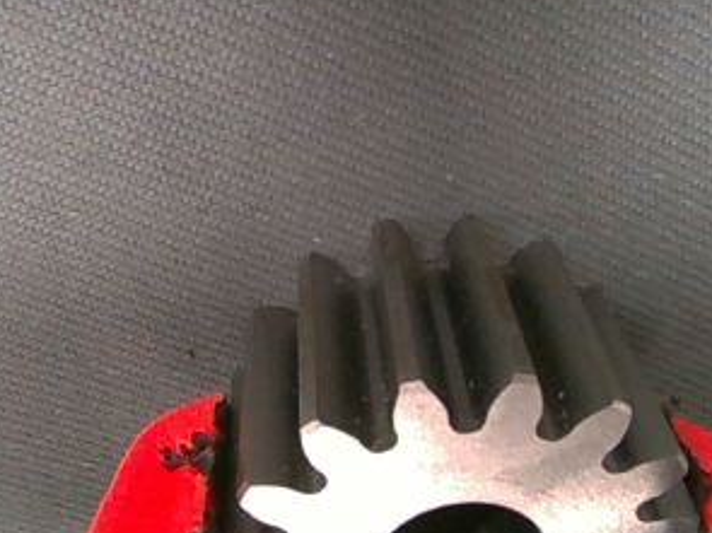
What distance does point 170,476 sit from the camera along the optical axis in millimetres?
83

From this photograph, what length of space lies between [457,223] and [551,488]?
29mm

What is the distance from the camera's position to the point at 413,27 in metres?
0.084

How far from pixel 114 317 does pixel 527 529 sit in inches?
1.83

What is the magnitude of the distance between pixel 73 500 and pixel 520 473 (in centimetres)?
6.0

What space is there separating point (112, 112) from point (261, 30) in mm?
16

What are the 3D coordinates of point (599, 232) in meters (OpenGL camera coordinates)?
(0.025, 0.004, -0.098)

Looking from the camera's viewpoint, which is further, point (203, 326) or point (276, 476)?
point (203, 326)

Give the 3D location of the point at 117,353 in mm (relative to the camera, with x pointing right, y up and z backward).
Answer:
(-26, -9, -102)

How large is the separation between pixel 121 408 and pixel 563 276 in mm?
51

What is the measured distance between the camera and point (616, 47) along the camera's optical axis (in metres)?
0.087

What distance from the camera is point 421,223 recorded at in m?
0.095

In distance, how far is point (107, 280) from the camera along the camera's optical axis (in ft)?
0.317

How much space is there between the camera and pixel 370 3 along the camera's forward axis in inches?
3.25

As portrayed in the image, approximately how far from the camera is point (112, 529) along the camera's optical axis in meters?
0.075

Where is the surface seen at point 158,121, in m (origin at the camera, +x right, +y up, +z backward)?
(-0.018, 0.014, -0.087)

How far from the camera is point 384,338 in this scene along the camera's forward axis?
3.28 inches

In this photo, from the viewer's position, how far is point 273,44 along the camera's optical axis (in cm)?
8.4

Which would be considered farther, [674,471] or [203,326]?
[203,326]
